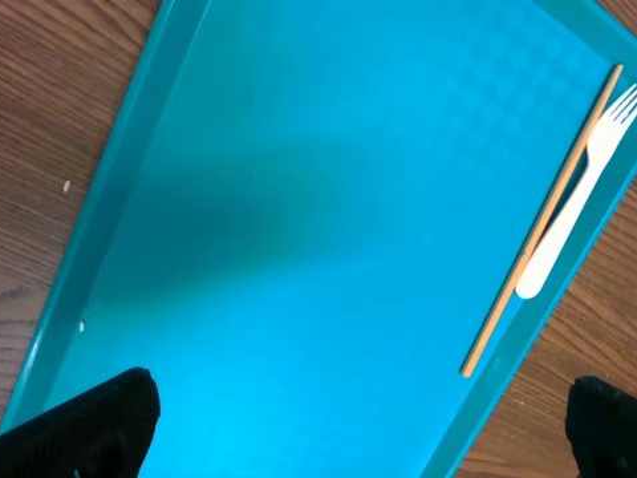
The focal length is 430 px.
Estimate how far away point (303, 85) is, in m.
0.24
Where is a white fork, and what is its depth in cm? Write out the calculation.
Pixel: (617, 118)
Edges: (518, 294), (636, 86)
Size in the image = √((636 - 518)² + (294 - 86)²) = 239 px
Real size ≈ 16.1 cm
Depth = focal length · real size / size in the image = 430 · 16.1 / 239 = 29.0 cm
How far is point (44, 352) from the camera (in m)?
0.23
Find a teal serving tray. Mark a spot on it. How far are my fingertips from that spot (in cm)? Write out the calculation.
Where the fingertips would meet: at (359, 392), depth ≈ 9.5 cm
Teal serving tray: at (345, 132), depth ≈ 25.1 cm
Forward = object depth - fingertip depth = 25.1 - 9.5 = 15.6 cm
Right of the fingertips ≈ -1.0 cm
Down from the fingertips ≈ -9.7 cm
Straight-line distance = √(forward² + right² + down²) = √(15.6² + (-1.0)² + (-9.7)²) = 18.4 cm
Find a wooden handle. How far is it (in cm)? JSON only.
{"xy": [576, 153], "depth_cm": 29.1}
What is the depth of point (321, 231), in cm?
26.6
